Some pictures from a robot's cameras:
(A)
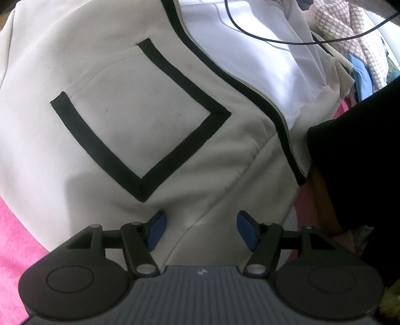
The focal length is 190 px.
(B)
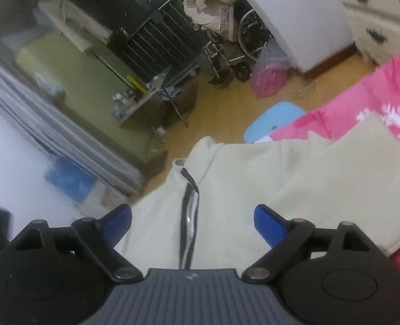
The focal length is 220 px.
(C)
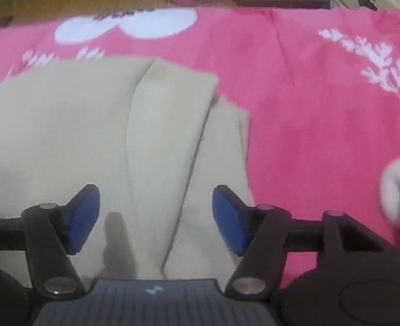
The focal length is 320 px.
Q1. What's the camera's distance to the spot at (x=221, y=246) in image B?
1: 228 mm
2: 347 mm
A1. 2

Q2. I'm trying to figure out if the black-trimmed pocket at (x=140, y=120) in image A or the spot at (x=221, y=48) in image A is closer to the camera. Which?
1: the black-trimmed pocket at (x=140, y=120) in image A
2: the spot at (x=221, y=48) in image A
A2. 1

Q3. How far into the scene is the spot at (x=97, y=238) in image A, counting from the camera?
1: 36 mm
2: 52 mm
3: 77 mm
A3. 3

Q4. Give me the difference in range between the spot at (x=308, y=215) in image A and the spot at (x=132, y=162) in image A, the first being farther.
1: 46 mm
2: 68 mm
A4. 2

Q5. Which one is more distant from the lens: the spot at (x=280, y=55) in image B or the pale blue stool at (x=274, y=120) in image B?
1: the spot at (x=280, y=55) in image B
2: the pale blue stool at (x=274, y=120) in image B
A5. 1

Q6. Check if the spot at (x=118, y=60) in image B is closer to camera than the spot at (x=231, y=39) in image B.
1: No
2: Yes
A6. 1

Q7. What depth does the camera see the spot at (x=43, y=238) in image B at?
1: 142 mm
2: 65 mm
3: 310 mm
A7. 2

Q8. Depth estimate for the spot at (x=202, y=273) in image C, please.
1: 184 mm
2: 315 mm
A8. 1

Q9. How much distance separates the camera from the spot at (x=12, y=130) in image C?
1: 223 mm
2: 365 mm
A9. 1

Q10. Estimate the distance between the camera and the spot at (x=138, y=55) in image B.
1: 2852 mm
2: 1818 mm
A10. 1

